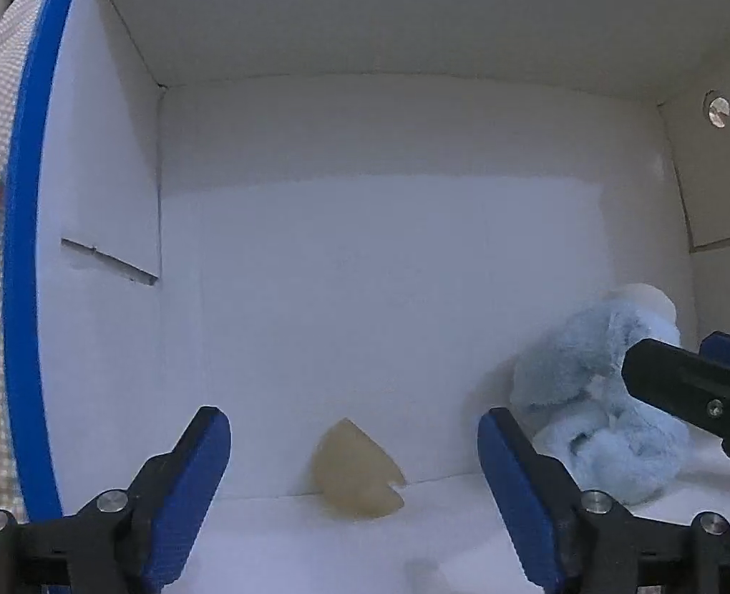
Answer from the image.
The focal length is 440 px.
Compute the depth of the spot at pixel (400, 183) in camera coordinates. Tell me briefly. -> About 21.1 centimeters from the camera.
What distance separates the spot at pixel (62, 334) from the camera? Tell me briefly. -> I'd say 9.9 centimeters.
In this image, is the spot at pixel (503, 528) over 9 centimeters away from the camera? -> yep
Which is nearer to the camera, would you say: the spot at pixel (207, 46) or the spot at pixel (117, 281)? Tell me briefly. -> Going with the spot at pixel (117, 281).
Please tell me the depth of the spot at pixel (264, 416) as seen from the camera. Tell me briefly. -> Estimated at 19.3 centimeters.
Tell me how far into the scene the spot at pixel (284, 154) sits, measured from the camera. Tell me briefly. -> The camera is 20.6 centimeters from the spot at pixel (284, 154).
